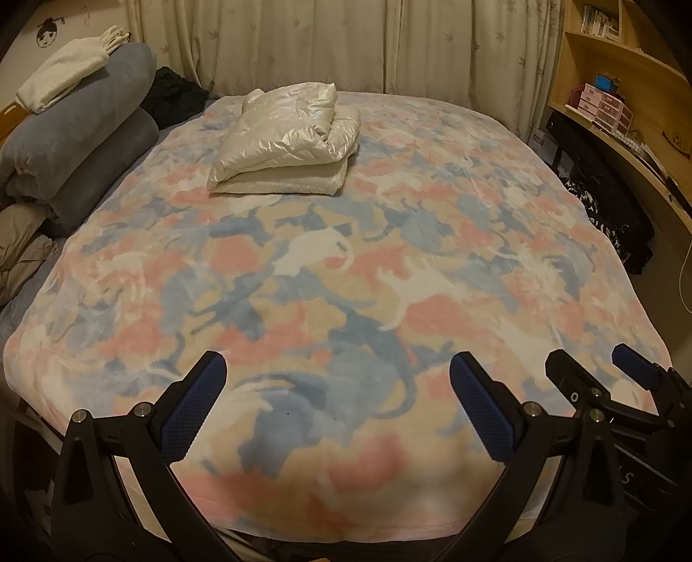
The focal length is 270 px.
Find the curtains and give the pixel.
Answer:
[303,43]

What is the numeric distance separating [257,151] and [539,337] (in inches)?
14.80

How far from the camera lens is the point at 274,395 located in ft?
0.56

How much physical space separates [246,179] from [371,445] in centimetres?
32.8

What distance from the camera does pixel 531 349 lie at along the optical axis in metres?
0.20

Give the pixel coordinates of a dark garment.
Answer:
(173, 97)

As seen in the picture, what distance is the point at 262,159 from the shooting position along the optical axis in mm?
294

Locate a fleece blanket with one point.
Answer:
(346, 281)

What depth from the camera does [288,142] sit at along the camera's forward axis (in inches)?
11.17

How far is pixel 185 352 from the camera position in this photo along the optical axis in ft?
0.62

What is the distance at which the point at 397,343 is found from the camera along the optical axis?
0.20 meters

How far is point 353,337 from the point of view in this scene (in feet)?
0.67

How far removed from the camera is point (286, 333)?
20.5cm

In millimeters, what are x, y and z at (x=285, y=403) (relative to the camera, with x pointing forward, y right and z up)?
(166, -40, -90)

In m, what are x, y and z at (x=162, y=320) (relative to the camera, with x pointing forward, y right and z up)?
(0.205, -0.169, -0.043)

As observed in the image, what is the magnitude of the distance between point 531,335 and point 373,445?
17.9 cm

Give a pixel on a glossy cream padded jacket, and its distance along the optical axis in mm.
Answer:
(285,146), 285 mm
